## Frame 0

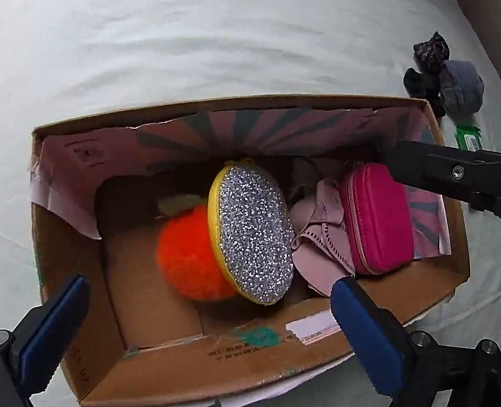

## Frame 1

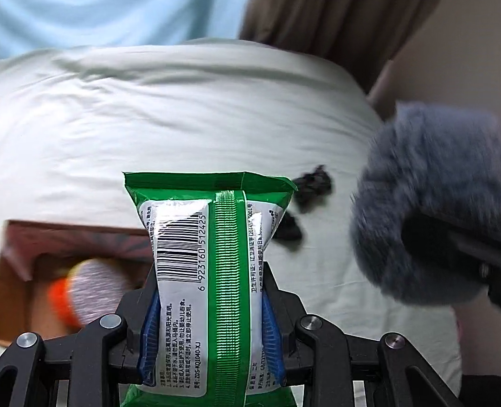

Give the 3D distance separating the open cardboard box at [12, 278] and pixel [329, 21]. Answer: 997 millimeters
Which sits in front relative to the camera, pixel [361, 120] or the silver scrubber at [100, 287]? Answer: The silver scrubber at [100, 287]
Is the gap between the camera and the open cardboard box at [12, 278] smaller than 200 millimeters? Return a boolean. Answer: False
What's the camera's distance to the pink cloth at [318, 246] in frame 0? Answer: 230 millimeters
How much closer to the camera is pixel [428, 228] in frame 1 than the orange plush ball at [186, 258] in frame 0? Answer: 72 millimeters
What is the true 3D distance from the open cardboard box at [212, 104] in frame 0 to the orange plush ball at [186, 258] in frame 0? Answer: 96 millimeters
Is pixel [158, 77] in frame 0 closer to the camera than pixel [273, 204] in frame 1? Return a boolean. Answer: False
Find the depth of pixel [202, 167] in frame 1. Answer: 515 millimeters
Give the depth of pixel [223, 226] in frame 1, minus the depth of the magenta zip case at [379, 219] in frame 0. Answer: -126 millimeters
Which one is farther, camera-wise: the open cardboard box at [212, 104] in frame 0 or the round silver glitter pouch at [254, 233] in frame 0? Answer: The round silver glitter pouch
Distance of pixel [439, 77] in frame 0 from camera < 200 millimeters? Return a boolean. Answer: False
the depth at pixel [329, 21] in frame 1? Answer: 742 millimeters
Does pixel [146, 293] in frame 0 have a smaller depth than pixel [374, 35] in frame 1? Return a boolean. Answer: True
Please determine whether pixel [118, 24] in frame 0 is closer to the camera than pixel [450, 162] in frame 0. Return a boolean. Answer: False
